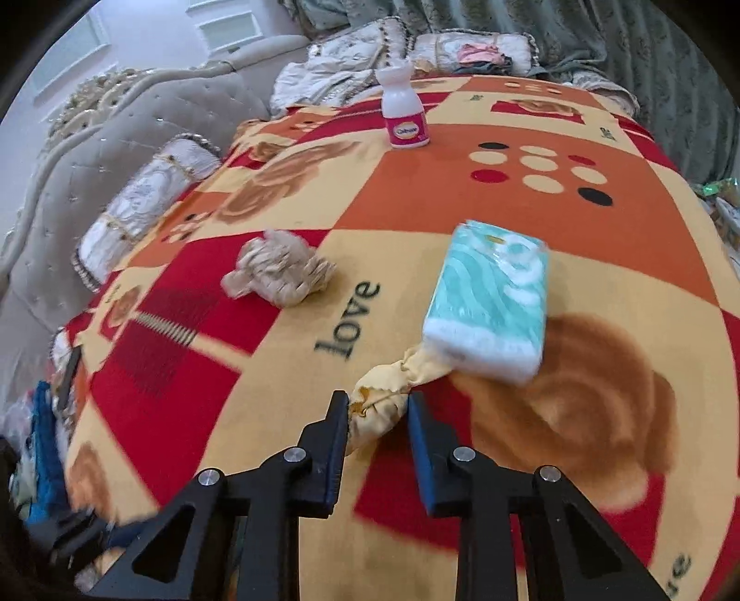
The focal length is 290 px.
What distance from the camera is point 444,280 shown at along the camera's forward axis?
0.130m

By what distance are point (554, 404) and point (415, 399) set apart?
68 mm

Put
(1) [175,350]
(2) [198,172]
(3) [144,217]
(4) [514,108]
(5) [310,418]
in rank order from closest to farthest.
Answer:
1. (5) [310,418]
2. (1) [175,350]
3. (4) [514,108]
4. (3) [144,217]
5. (2) [198,172]

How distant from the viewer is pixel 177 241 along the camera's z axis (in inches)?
18.11

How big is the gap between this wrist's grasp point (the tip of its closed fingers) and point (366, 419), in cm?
1.9

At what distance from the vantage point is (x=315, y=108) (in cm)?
80.8

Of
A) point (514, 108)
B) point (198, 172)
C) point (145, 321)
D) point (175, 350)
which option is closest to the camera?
point (175, 350)

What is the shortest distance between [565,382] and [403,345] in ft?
0.284

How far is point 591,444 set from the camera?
0.093 meters

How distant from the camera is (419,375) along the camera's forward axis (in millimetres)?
122

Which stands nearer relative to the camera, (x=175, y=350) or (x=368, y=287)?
(x=368, y=287)

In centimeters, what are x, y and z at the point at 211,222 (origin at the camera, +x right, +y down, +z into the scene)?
(-22.1, -14.6, 32.8)

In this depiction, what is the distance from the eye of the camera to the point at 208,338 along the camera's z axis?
0.649ft

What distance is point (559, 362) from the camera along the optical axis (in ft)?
0.390

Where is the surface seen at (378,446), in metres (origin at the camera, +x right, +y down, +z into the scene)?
(0.003, 0.055, 0.125)

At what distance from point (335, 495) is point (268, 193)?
347 mm

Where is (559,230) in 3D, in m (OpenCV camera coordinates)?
(0.131, -0.069, 0.161)

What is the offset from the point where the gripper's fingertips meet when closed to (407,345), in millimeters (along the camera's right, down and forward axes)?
(17, -28, 20)

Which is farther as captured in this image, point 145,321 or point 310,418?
point 145,321

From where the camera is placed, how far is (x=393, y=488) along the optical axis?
11.2cm

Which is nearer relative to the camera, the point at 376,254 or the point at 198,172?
the point at 376,254

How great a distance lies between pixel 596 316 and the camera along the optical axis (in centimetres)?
12.3

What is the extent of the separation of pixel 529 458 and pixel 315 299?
156mm

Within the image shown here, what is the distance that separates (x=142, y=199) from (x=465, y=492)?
1.020 m

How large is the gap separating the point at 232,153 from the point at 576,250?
34.87 inches

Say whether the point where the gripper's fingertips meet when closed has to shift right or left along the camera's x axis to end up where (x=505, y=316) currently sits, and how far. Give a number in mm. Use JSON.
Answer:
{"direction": "right", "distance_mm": 56}

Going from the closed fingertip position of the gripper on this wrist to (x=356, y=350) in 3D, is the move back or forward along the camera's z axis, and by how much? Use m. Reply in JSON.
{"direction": "forward", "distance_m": 0.027}
